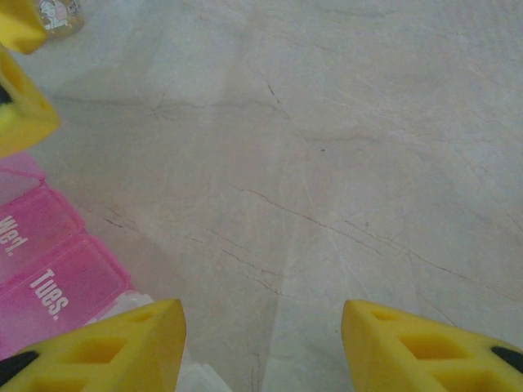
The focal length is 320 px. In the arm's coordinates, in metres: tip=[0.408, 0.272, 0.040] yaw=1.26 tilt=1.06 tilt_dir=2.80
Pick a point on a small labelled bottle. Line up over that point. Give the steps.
Small labelled bottle: pixel (61, 16)
Going straight down, the gripper lands at: (257, 337)
Offset right in the picture: about -0.125 m
Offset up in the picture: about 0.184 m
Picture right, in the arm's axes = (cos(yaw), sin(yaw)) = (cos(1.26), sin(1.26)) = (0.306, 0.952)
Picture up, in the arm's axes = (-sin(yaw), cos(yaw)) = (-0.952, 0.306)
Move = offset right * picture right + offset up * picture up = -0.125 * (0.306, 0.952) + 0.184 * (-0.952, 0.306) = (-0.213, -0.063) m
New position = tip + move = (0.408, 0.272) + (-0.213, -0.063) = (0.195, 0.209) m
Distance to move = sqrt((-0.213)^2 + (-0.063)^2) = 0.222 m
Lined up to begin with (within 0.02 m)? 0.222 >= 0.02, so no
